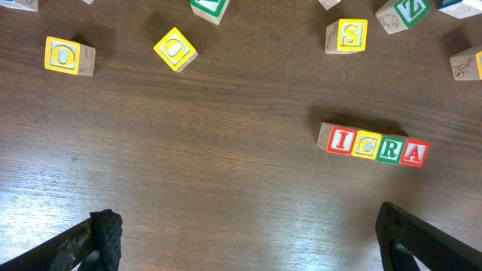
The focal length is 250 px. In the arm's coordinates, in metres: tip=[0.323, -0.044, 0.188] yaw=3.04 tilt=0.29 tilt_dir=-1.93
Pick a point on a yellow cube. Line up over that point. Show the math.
Yellow cube: at (369, 139)
Going straight down, the gripper lands at: (227, 135)
Gap right in the image ≈ 0.160 m
Gap up in the image ≈ -0.002 m
Image right, in the arm's axes = (cos(yaw), sin(yaw)) = (cos(3.04), sin(3.04)) = (-0.995, 0.101)
Image up, in the arm's axes = (-sin(yaw), cos(yaw)) = (-0.101, -0.995)
Move = gap right × image right + gap up × image up = 0.160 × (-0.995, 0.101) + (-0.002) × (-0.101, -0.995) = (-0.159, 0.018) m
New position = tip + move = (0.323, -0.044) + (-0.159, 0.018) = (0.164, -0.026) m
Length of the move = √((-0.159)² + 0.018²) = 0.160 m
Lined up to begin with (within 0.02 m)? 0.160 ≥ 0.02, so no
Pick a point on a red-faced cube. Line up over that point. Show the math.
Red-faced cube: at (414, 155)
Going straight down, the gripper lands at: (227, 135)
Gap right in the image ≈ 0.218 m
Gap up in the image ≈ -0.021 m
Image right, in the arm's axes = (cos(yaw), sin(yaw)) = (cos(3.04), sin(3.04)) = (-0.995, 0.101)
Image up, in the arm's axes = (-sin(yaw), cos(yaw)) = (-0.101, -0.995)
Move = gap right × image right + gap up × image up = 0.218 × (-0.995, 0.101) + (-0.021) × (-0.101, -0.995) = (-0.215, 0.043) m
New position = tip + move = (0.323, -0.044) + (-0.215, 0.043) = (0.108, -0.001) m
Length of the move = √((-0.215)² + 0.043²) = 0.219 m
Lined up to begin with (within 0.02 m)? 0.219 ≥ 0.02, so no
